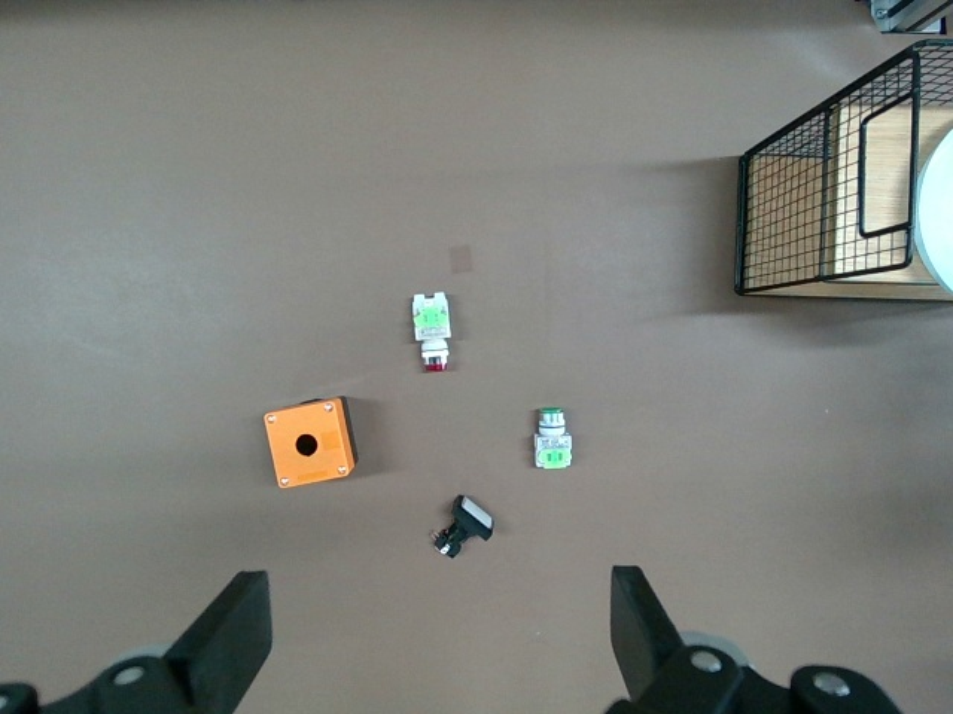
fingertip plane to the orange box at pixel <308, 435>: 16.2 in.
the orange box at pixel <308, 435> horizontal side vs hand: Left.
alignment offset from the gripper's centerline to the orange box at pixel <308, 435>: 6.4 in to the left, 1.8 in down.
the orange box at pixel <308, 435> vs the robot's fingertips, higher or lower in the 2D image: Higher.
